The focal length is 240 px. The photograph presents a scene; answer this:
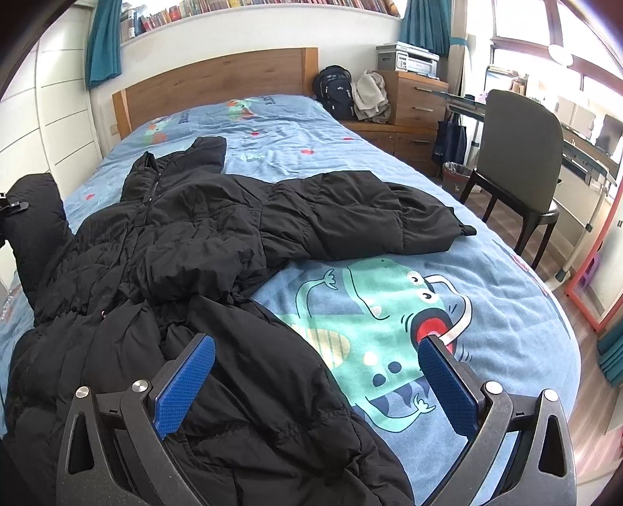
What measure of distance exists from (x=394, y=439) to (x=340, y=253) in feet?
0.721

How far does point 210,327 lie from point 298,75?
1.770m

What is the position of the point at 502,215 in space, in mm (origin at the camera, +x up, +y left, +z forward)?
(369, -1415, 1396)

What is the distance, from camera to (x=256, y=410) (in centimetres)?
14.5

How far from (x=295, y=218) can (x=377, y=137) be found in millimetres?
1455

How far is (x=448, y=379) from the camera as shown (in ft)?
0.243

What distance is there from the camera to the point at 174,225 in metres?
0.327

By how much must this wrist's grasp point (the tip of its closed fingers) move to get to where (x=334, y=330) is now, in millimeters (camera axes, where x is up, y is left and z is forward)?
(-32, -17, 110)

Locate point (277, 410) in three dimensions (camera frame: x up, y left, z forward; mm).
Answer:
(-108, 29, 150)

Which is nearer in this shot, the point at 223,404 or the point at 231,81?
the point at 223,404

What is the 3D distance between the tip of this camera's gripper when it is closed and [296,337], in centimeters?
7.7

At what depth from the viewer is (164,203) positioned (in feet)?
1.186

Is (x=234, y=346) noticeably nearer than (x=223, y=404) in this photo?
No

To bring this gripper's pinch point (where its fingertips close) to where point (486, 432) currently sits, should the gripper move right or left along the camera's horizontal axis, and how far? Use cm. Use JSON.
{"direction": "right", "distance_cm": 4.7}

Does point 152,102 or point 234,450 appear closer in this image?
point 234,450

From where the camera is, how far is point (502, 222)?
52.27 inches

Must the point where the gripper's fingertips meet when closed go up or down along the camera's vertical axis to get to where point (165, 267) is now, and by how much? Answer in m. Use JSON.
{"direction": "up", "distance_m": 0.033}

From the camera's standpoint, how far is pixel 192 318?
7.65 inches

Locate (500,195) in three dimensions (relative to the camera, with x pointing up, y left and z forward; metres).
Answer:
(0.284, -0.754, 0.740)

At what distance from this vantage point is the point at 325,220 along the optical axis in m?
0.303

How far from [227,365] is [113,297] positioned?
0.661 ft

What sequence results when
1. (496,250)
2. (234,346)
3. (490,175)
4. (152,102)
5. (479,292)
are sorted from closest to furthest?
(234,346) → (479,292) → (496,250) → (490,175) → (152,102)

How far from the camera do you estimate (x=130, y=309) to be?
0.191m

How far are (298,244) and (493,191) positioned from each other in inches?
37.57

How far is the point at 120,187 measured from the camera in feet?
1.889

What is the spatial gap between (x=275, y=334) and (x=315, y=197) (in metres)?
0.226

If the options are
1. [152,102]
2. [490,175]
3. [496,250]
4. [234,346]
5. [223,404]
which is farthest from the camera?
[152,102]
